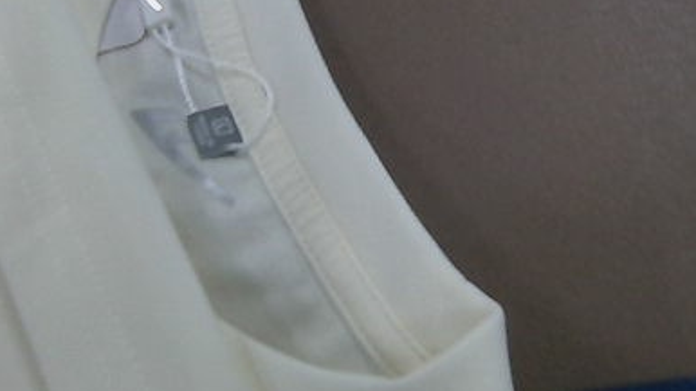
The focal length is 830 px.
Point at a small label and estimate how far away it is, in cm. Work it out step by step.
Position in the image: (215, 132)
Edges: (207, 110), (223, 156)
Apparent span = √((223 - 207)² + (156 - 110)²) = 49 px
True span ≈ 1.3 cm
Depth = focal length · true span / apparent span = 830 · 1.3 / 49 = 22.0 cm
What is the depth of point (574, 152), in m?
0.217
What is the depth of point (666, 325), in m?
0.199
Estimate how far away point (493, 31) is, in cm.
23.3
